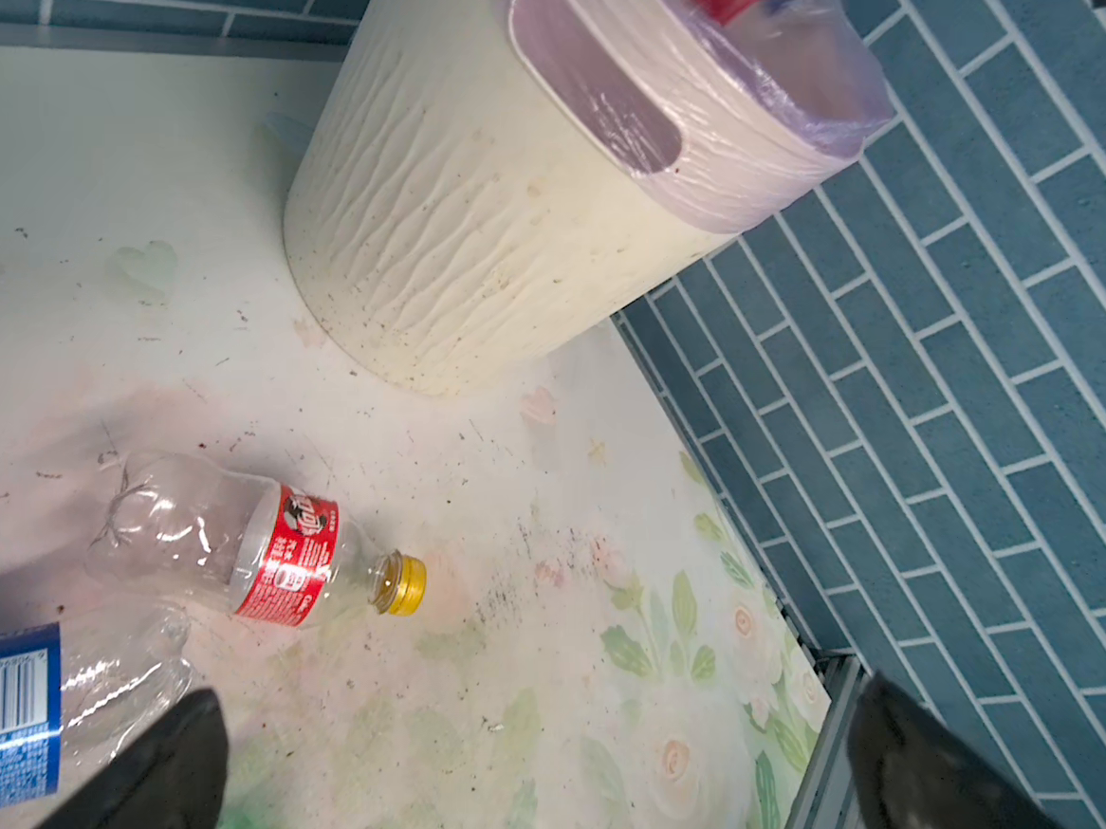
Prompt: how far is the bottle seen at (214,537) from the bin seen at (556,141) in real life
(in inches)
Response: 9.2 inches

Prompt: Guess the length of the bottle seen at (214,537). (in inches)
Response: 6.3 inches

